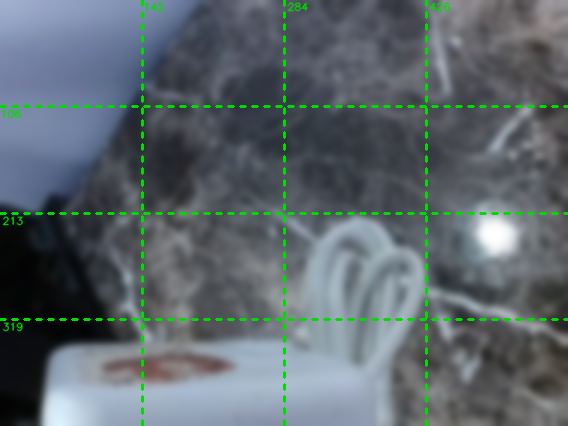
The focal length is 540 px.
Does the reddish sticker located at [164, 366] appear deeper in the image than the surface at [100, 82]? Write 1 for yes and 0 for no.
0
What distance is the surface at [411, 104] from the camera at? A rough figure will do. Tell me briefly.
Approximately 35 centimetres.
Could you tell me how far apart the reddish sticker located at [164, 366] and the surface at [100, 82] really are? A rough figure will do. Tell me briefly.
My estimate is 58 centimetres.
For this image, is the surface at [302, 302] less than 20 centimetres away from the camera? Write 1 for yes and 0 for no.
0
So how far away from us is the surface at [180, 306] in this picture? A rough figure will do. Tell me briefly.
About 43 centimetres from the camera.
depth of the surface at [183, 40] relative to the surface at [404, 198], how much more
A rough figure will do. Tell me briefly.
The surface at [183, 40] is 25 centimetres farther back.
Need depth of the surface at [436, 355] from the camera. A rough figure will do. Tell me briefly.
The camera is 28 centimetres from the surface at [436, 355].
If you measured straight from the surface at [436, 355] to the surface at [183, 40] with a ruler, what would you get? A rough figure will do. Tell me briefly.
The distance is about 45 centimetres.
